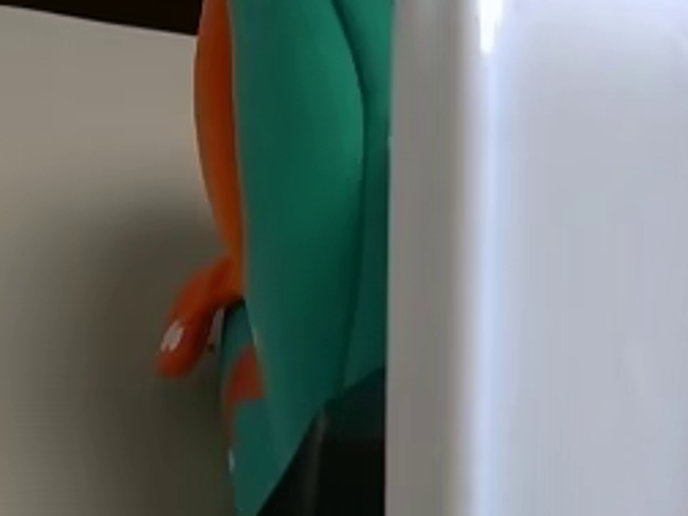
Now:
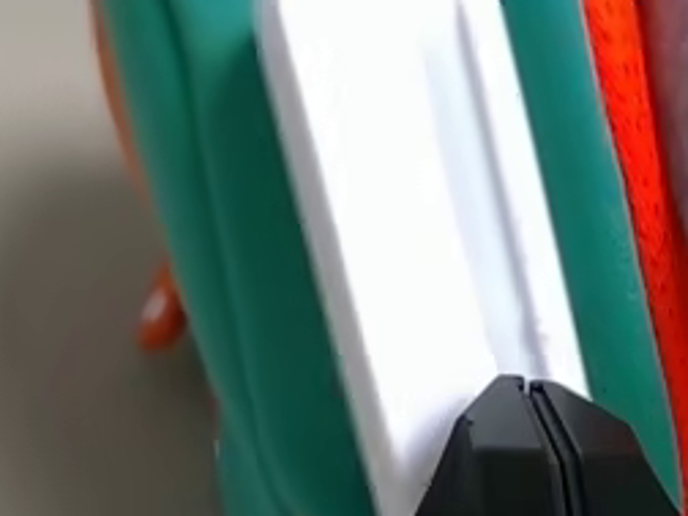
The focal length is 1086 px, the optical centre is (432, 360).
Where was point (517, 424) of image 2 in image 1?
moved
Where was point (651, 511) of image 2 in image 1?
on the gripper
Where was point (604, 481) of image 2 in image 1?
on the gripper
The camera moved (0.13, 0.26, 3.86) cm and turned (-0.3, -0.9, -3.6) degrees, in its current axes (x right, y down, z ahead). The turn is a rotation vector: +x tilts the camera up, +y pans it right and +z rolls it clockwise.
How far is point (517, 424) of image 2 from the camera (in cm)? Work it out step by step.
Same point in image 1: it moved, so can't triangulate
Depth ≈ 11.5 cm
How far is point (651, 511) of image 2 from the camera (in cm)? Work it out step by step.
Same point in image 1: it moves with the camera, so can't triangulate
Depth ≈ 10.0 cm
